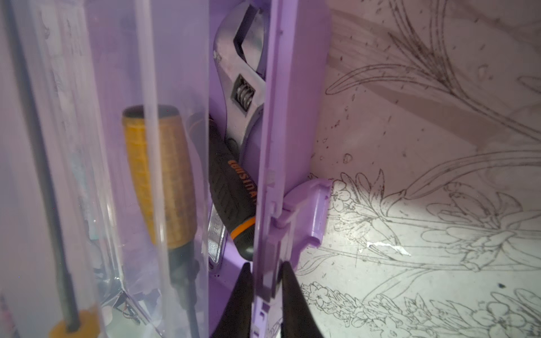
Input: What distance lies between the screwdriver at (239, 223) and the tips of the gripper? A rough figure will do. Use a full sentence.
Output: Distance from the claw tips to the screwdriver at (239, 223) is estimated at 4 centimeters.
